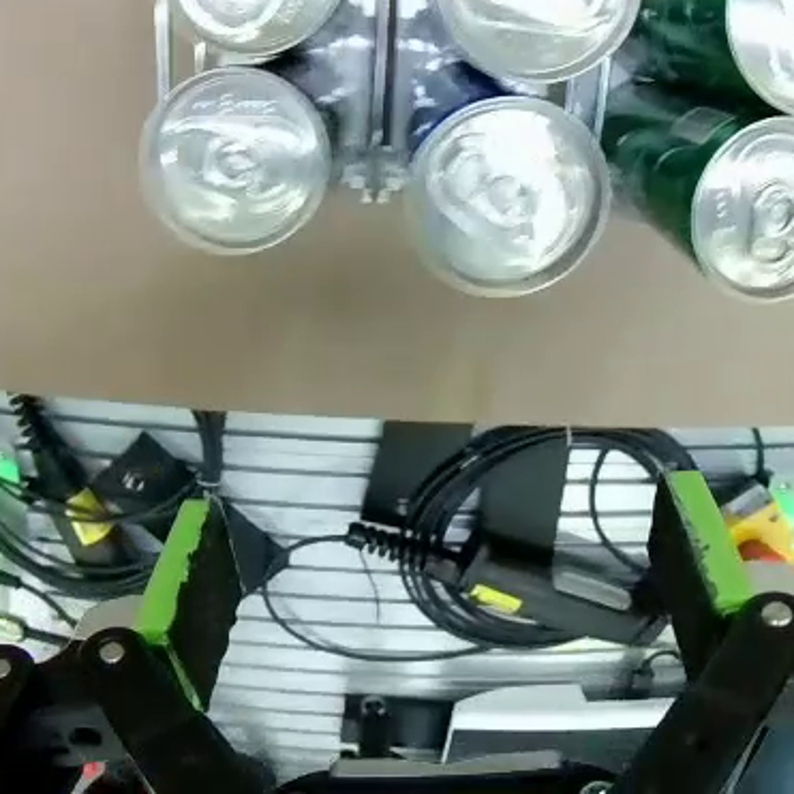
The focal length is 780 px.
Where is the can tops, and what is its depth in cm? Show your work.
Location: (510, 187)
Opposite edges: (407, 196), (608, 196)
Size in pixels = 608 − 407 = 201 px
True size ≈ 5.1 cm
Distance = focal length × true size / size in pixels = 780 × 5.1 / 201 = 19.8 cm
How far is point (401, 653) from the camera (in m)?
0.610
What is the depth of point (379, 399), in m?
0.370
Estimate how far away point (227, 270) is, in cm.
35.0
